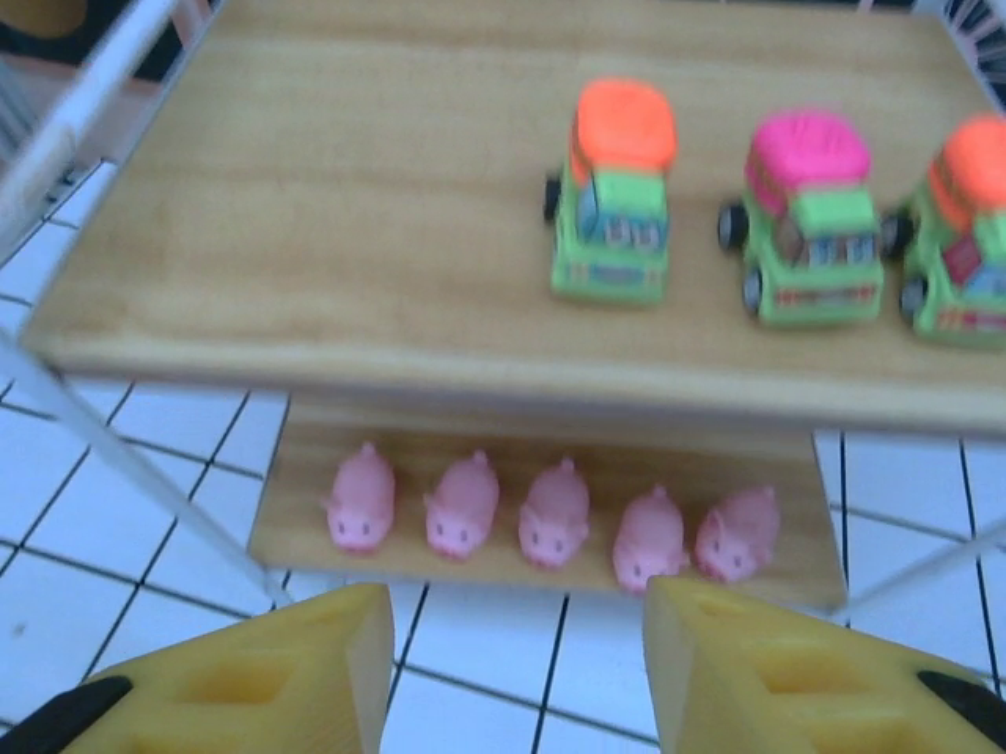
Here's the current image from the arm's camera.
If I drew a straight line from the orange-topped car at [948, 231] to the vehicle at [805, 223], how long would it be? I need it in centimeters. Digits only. 4.4
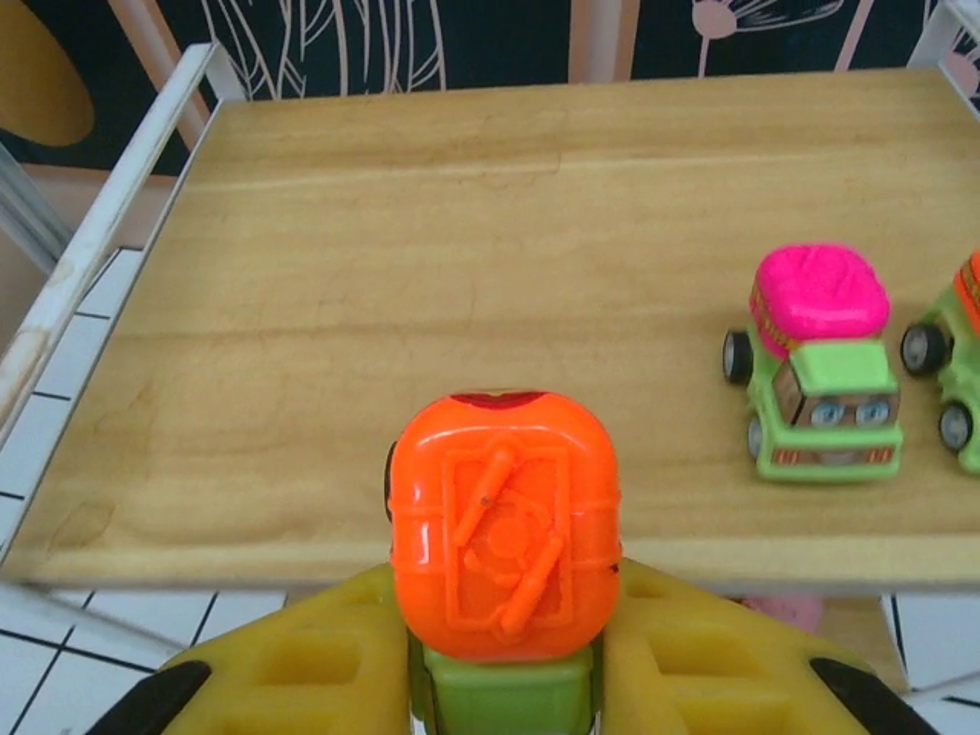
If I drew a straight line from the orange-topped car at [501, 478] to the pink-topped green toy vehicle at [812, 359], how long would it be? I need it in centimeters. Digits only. 9.5
